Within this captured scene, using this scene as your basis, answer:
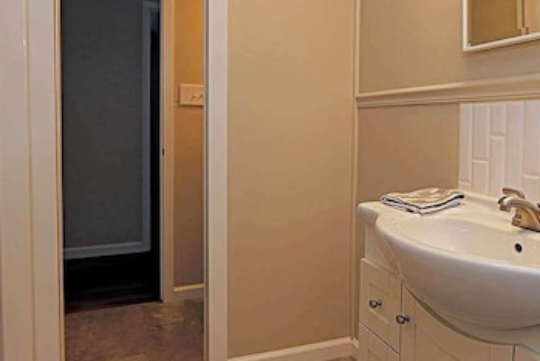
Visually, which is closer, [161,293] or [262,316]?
[262,316]

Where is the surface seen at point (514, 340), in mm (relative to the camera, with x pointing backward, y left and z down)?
(-849, -439, 285)

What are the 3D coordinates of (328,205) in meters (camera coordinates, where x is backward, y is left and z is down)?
(-2.23, -0.28, 0.11)

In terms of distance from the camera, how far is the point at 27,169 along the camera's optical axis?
181 cm

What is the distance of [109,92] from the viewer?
13.7ft

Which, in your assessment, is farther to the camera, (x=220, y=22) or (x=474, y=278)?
(x=220, y=22)

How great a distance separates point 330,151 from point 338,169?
0.09m

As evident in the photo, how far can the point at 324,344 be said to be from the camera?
89.4 inches

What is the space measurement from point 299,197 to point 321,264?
0.33 meters

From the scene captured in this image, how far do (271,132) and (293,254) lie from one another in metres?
0.55

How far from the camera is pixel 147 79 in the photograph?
4179 millimetres

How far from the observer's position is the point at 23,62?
1.77 meters

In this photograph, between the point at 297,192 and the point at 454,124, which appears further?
the point at 297,192

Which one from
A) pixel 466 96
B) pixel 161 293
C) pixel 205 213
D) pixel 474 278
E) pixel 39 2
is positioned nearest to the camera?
pixel 474 278

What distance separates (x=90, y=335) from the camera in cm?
264

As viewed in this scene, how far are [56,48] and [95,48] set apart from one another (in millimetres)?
2391

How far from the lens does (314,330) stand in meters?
2.26

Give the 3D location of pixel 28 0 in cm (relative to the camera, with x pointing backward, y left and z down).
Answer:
(-176, 81, -62)

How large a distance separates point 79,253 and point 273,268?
100 inches

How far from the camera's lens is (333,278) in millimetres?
2268

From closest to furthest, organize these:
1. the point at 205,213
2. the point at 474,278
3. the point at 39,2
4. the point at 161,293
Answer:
1. the point at 474,278
2. the point at 39,2
3. the point at 205,213
4. the point at 161,293

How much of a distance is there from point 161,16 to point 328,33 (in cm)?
121

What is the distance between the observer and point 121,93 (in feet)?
13.7
